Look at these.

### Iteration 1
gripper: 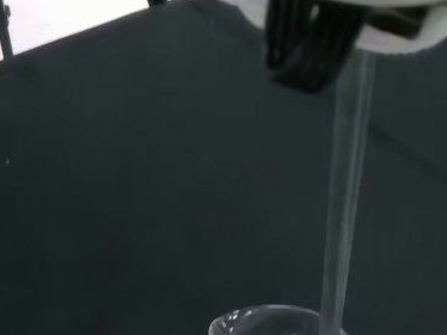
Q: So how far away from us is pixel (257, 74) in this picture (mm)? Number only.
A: 628
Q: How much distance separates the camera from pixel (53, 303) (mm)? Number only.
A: 432
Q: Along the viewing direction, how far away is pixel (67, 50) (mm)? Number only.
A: 618

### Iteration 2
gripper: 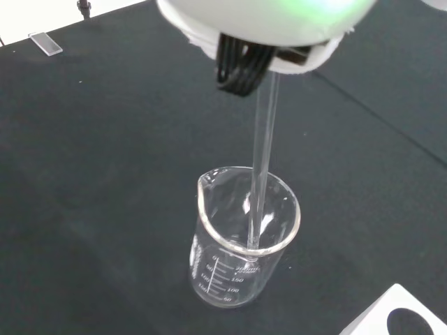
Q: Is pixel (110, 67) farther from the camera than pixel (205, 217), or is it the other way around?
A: pixel (110, 67)
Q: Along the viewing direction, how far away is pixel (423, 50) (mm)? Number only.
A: 622
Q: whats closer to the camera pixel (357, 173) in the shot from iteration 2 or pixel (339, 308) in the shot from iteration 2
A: pixel (339, 308) in the shot from iteration 2

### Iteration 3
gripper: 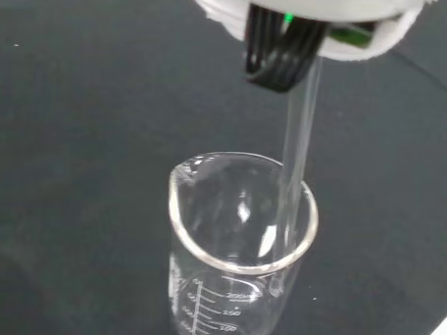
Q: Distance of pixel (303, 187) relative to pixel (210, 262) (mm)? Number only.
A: 61
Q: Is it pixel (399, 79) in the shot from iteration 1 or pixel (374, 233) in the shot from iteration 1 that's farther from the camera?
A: pixel (399, 79) in the shot from iteration 1
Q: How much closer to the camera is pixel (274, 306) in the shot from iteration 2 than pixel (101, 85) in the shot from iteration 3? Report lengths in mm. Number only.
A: 117
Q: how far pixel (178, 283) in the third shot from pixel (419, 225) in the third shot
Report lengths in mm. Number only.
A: 186
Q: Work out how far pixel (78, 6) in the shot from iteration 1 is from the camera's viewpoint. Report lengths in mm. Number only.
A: 1291
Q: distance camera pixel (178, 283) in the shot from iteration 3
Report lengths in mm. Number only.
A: 297
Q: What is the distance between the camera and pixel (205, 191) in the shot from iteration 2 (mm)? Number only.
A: 290
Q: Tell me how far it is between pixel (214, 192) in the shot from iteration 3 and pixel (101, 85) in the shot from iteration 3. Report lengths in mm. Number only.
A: 190
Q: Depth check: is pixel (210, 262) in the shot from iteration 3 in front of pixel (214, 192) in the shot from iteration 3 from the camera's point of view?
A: yes
